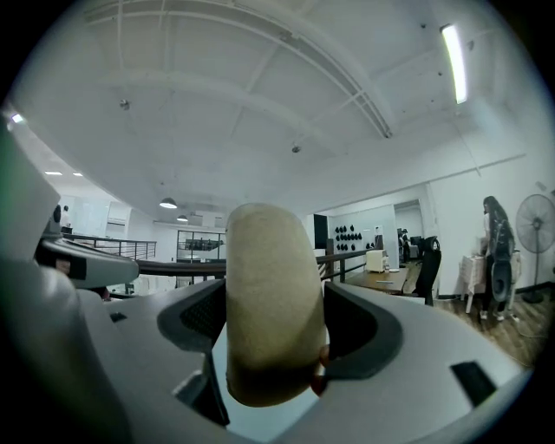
the spot at (x=336, y=153) distance from viewpoint: 3.19 meters.
the spot at (x=336, y=138) distance from viewpoint: 2.81 meters.
the spot at (x=287, y=198) distance from viewpoint: 5.35 meters.
